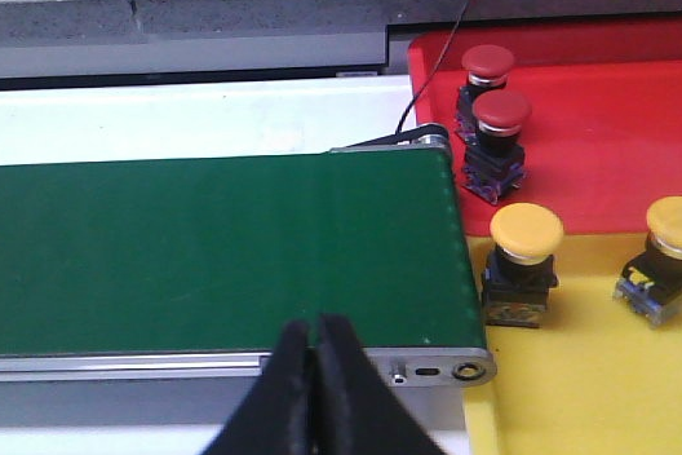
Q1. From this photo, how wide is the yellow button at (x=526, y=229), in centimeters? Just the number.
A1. 3.7

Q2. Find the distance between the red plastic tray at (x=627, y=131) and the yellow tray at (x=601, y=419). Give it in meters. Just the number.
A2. 0.255

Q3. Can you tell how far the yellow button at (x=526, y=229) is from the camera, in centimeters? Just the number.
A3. 34.1

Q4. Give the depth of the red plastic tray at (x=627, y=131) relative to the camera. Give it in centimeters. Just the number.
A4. 50.5

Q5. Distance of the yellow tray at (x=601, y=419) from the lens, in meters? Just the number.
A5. 0.340

